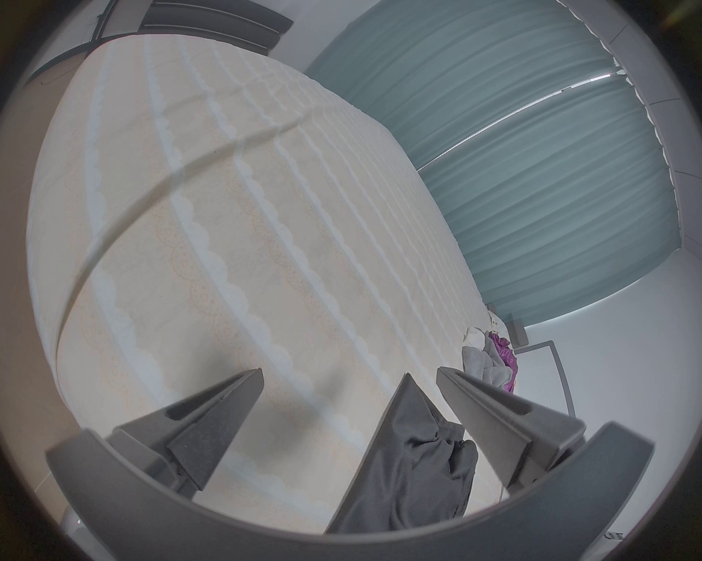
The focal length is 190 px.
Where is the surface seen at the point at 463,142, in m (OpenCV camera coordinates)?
(0.818, -1.006, 1.057)

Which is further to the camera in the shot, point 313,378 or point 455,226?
point 455,226

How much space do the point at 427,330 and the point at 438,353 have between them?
57mm

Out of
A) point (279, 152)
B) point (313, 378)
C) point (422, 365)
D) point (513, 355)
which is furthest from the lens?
point (513, 355)

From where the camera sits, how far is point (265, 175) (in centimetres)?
18.7

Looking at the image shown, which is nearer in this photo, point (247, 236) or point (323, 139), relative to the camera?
point (247, 236)

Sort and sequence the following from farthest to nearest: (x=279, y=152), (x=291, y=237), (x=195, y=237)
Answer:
(x=279, y=152) > (x=291, y=237) > (x=195, y=237)

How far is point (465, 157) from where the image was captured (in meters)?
1.100

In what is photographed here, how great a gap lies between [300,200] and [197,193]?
116 millimetres

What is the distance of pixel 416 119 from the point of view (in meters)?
1.125

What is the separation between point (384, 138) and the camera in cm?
79.7

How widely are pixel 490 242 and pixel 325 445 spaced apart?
167.0cm

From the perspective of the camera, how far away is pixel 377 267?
0.283 metres

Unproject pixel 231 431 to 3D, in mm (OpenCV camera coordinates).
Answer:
(-52, 66, 60)

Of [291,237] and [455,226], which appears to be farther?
[455,226]

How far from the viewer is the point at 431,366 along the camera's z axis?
1.004 feet

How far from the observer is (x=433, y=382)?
292 millimetres

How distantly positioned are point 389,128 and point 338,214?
1.537m

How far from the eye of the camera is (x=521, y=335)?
126.7 cm

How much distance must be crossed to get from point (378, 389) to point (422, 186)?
43.47 inches

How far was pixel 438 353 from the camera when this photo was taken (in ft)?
1.126

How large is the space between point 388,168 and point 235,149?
0.524 meters

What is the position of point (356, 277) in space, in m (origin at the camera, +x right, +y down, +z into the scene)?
(0.008, -0.004, 0.240)
